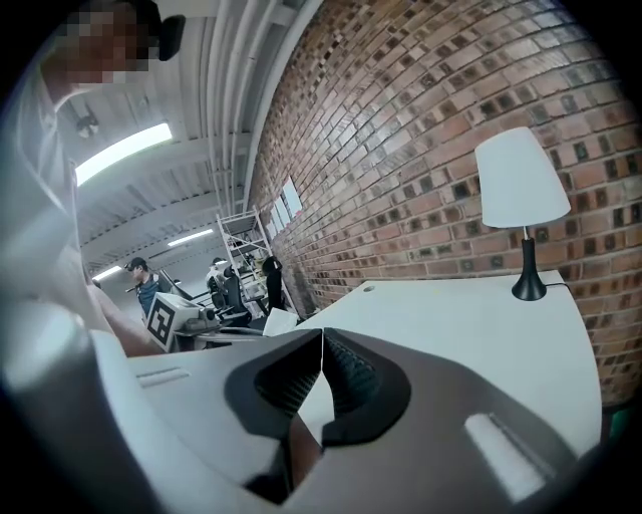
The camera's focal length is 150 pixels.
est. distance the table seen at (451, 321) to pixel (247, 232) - 329 centimeters.
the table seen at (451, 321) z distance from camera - 29 centimeters.
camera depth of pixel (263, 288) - 234 centimeters.
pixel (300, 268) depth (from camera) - 161 centimeters.
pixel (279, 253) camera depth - 207 centimeters.
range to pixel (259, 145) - 146 centimeters.
